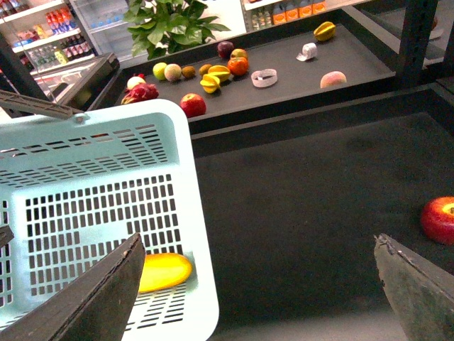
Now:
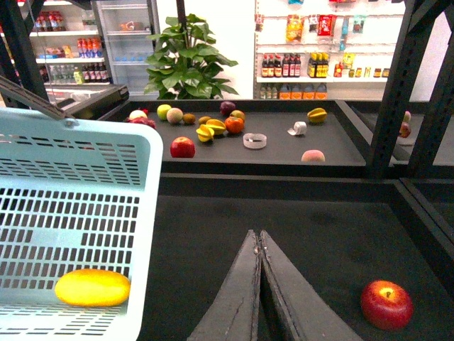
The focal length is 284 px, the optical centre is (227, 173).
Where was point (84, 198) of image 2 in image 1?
[116, 188]
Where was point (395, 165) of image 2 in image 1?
[428, 66]
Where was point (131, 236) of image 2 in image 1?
[174, 214]
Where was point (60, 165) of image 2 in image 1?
[83, 163]
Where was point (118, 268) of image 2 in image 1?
[171, 247]
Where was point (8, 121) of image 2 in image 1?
[17, 134]
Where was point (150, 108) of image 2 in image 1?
[145, 71]
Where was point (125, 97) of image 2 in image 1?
[116, 66]
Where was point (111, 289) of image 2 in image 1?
[174, 269]
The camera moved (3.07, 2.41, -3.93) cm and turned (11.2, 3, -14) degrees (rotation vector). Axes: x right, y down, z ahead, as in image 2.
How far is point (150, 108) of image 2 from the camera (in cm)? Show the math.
Match in image 1: (145, 71)
Lens distortion: small
With the camera's turn undone = (145, 71) rotated by (-11.2, -3, 14) degrees = (153, 111)
Shift in x = 153 - 150 = 3 px, too small to triangulate
Estimated depth: about 159.6 cm
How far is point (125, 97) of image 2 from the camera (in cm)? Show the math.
Match in image 1: (116, 66)
Lens distortion: small
With the camera's turn undone = (116, 66) rotated by (-11.2, -3, 14) degrees = (128, 100)
Shift in x = 128 - 125 = 3 px, too small to triangulate
Estimated depth: about 158.4 cm
